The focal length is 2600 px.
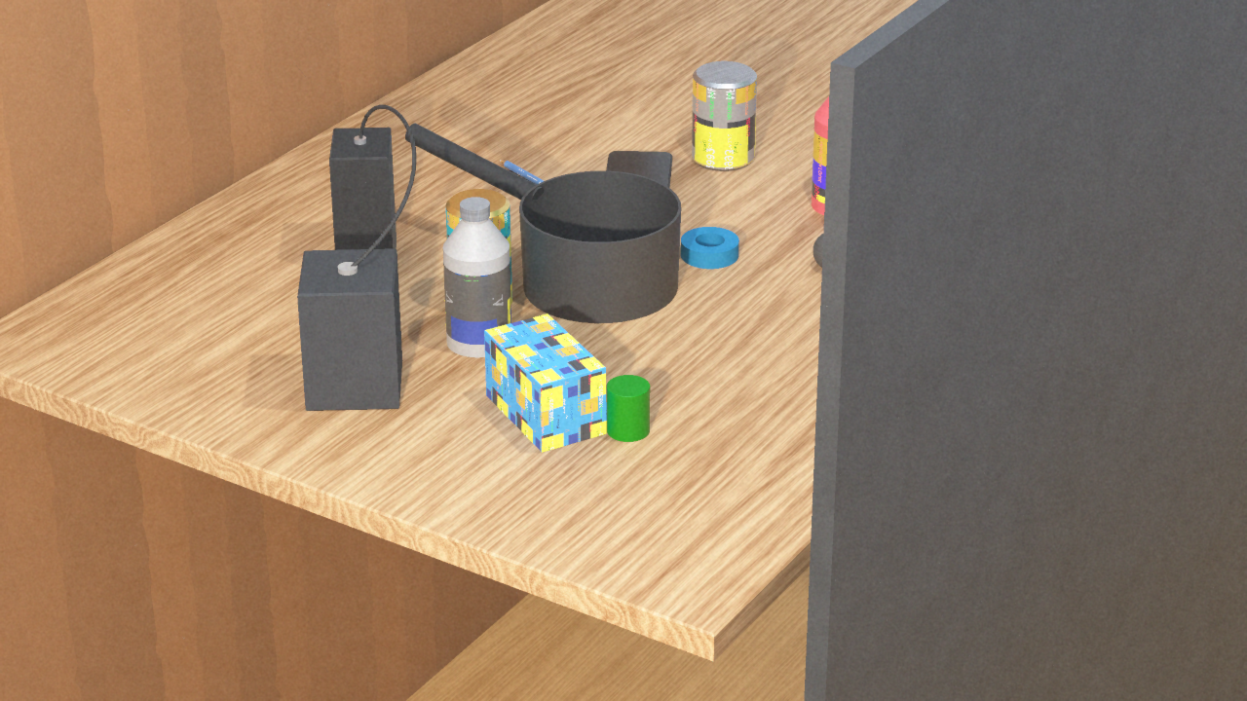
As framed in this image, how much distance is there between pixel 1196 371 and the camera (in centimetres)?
286.0

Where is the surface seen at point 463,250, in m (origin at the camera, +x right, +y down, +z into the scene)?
(-0.159, -0.099, 2.586)

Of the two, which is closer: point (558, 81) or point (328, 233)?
point (328, 233)

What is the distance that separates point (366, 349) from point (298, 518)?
83.9cm

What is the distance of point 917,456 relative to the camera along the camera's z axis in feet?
7.23

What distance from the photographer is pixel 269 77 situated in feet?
9.88

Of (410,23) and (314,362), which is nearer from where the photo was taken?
(314,362)

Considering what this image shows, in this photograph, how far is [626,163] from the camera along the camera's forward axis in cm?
301.3

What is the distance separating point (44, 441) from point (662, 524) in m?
0.82

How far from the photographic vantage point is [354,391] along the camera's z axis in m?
2.54

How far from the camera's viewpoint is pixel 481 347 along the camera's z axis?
2.63 metres

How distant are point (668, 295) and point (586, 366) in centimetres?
28.1

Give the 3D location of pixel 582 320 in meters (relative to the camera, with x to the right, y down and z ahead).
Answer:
(-0.043, -0.031, 2.700)

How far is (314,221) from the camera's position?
290.3 cm

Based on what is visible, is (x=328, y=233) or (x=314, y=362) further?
(x=328, y=233)

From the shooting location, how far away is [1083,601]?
2.73 metres

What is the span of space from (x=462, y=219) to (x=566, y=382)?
23.8cm

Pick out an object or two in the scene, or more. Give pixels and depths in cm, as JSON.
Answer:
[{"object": "bottle", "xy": [475, 279], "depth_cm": 259.4}, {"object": "box", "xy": [546, 382], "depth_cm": 244.7}]
